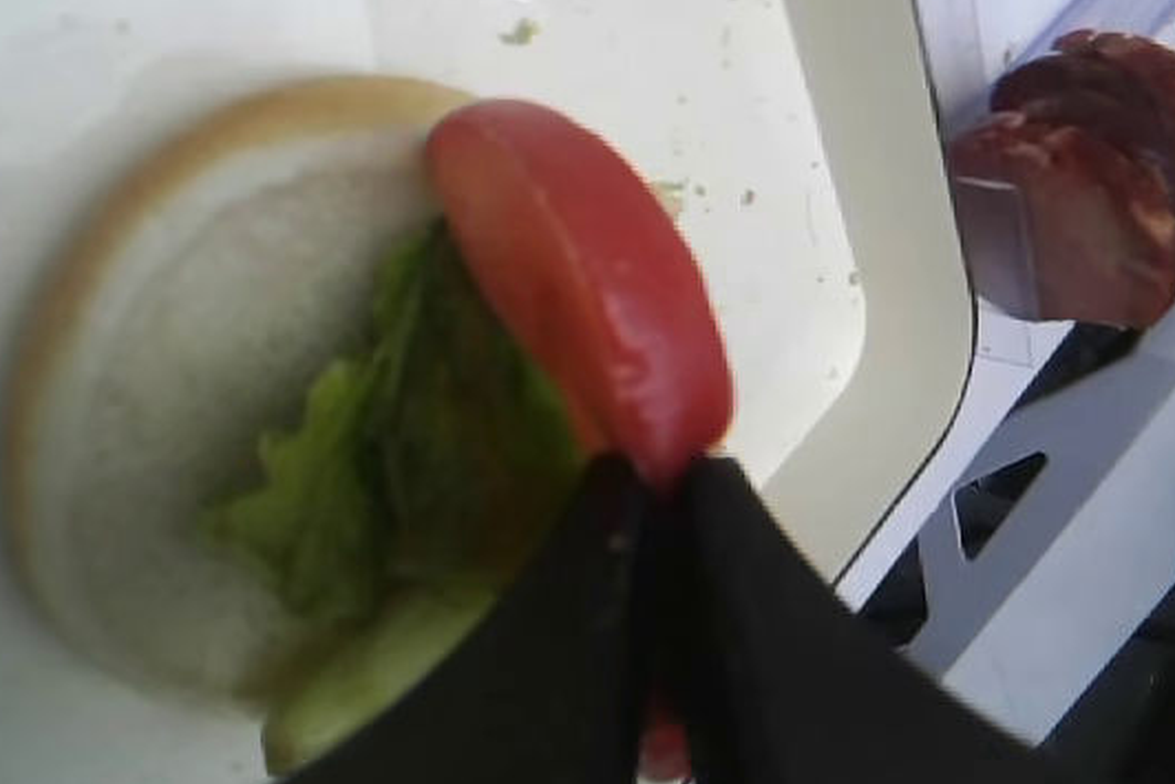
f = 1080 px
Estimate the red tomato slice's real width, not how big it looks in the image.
0.9 in.

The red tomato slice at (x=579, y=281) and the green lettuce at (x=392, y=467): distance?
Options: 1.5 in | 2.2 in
1.5 in

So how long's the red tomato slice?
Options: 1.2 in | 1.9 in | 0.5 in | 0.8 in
1.9 in

